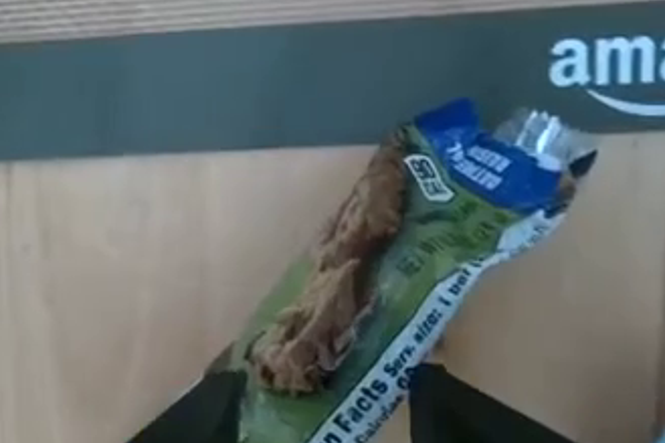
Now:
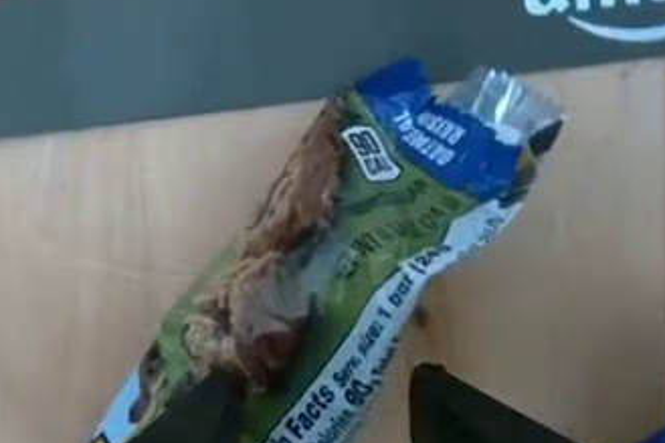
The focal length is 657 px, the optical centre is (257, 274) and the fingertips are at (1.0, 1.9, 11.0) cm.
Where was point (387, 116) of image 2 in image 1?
[441, 147]
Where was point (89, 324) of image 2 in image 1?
[147, 322]
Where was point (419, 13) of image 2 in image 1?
[460, 72]
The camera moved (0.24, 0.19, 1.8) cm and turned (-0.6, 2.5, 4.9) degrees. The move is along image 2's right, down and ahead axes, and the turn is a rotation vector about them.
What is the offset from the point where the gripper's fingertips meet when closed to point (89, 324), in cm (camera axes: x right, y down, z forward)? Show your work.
Same point in image 1: (147, 322)
Lens distortion: small
Corrected for the turn = (147, 322) rotated by (0.6, -2.5, -4.9) degrees = (122, 326)
Shift in x = 122 - 89 = 33 px
Pixels from centre = 122 - 257 = -135 px
Depth = (focal length * move right - pixels from centre * move ahead) / shift = (657 * 0.24 - (-135) * 1.8) / 33 = (157.68 - (-243)) / 33 = 400.68 / 33 = 12.1 cm
Right of the camera = (x - centre x) * depth / focal length = (89 - 257) * 12.1 / 657 = -3.1 cm
Down from the camera = (y - centre y) * depth / focal length = (324 - 274) * 12.1 / 657 = 0.9 cm
From the fingertips = (right, down, depth) - fingertips = (-3.1, 0.9, 12.1) - (1.0, 1.9, 11.0) = (-4.1, -1.0, 1.1) cm
Between the fingers? maybe
